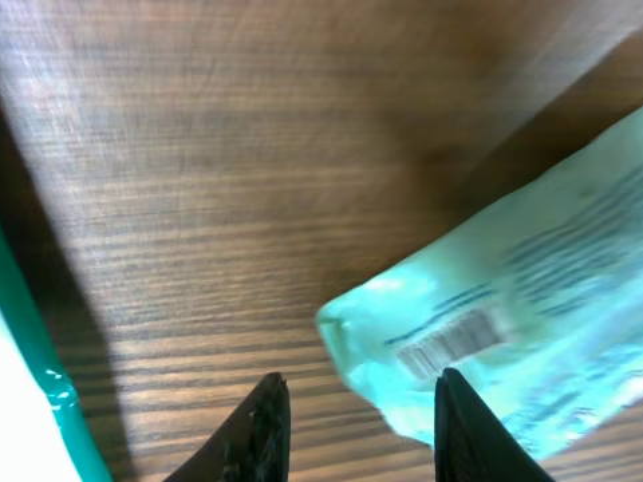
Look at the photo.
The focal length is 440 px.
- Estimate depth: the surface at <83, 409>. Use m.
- The camera is 0.119 m from the surface at <83, 409>.
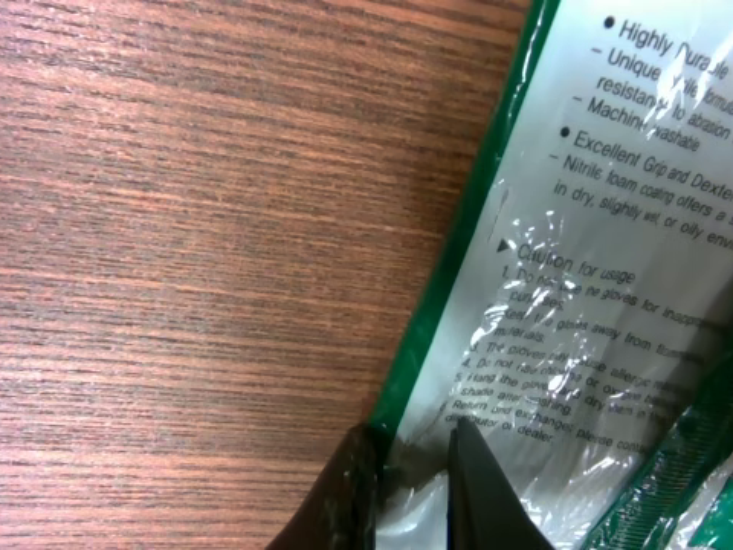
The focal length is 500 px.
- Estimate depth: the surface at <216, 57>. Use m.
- The camera is 0.076 m from the surface at <216, 57>.
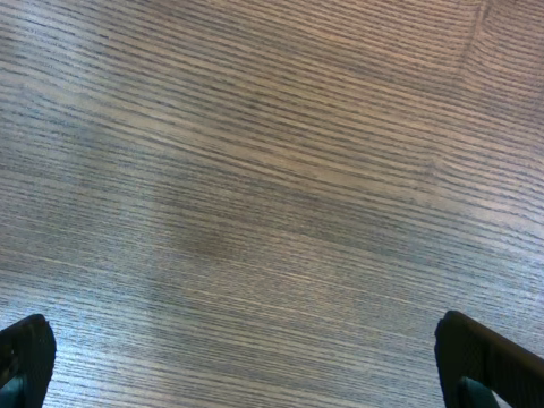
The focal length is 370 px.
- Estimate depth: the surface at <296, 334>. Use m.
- The camera is 0.156 m from the surface at <296, 334>.
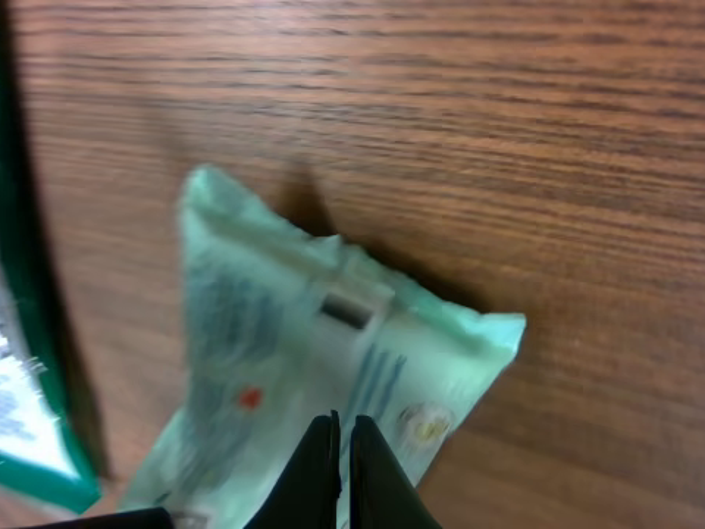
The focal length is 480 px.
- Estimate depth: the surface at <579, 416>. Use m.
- The camera is 0.113 m from the surface at <579, 416>.
